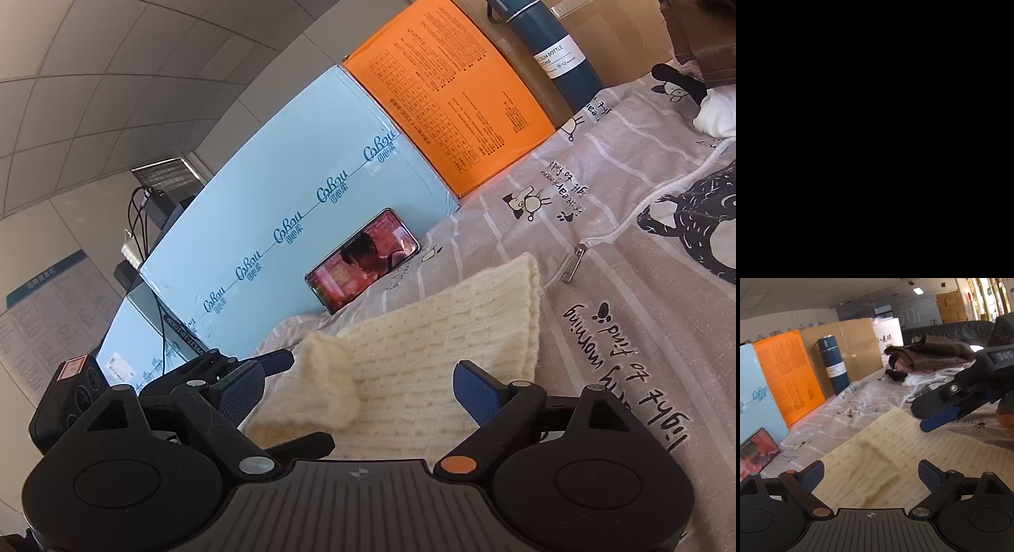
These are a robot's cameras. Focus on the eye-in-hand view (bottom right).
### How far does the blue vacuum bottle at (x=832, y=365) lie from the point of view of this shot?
543 mm

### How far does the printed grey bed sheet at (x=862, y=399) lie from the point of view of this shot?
434 mm

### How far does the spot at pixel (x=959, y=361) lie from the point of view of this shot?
444 mm

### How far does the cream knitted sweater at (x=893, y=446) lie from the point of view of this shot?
228 mm

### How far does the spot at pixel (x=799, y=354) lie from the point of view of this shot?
495 mm

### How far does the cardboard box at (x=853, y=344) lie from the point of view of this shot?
694 mm

